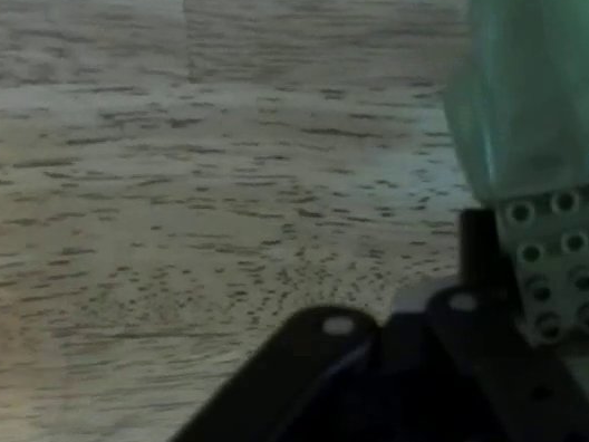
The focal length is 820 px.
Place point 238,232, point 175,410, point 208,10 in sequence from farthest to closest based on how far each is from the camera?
point 175,410 > point 238,232 > point 208,10

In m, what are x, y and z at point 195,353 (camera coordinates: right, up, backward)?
(-0.025, -0.034, -0.227)

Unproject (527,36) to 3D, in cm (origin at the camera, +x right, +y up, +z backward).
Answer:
(3.9, 3.1, -13.1)

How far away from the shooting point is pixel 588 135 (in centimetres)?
12.9

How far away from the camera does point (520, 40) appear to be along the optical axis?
0.433 ft

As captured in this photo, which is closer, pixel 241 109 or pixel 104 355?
pixel 241 109

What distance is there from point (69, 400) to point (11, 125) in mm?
76

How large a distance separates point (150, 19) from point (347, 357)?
0.112 metres

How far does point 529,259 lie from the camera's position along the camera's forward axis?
0.139 meters

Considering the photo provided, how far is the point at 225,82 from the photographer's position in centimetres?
19.8

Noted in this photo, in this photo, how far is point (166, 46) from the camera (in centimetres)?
19.7

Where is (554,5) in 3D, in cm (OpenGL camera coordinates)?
(4.3, 3.6, -13.0)

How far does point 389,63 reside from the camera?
191 millimetres

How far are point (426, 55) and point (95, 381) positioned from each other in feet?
0.404

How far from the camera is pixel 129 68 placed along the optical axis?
0.657 ft

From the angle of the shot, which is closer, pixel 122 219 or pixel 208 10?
pixel 208 10

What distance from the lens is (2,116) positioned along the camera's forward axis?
20.9 cm

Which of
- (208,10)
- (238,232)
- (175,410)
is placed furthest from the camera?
(175,410)

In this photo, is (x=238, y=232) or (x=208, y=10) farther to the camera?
(x=238, y=232)

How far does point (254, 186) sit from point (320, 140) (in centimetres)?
2.0

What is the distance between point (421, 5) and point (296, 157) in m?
0.048

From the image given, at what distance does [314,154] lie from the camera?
7.96 inches

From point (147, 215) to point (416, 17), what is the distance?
8.3cm
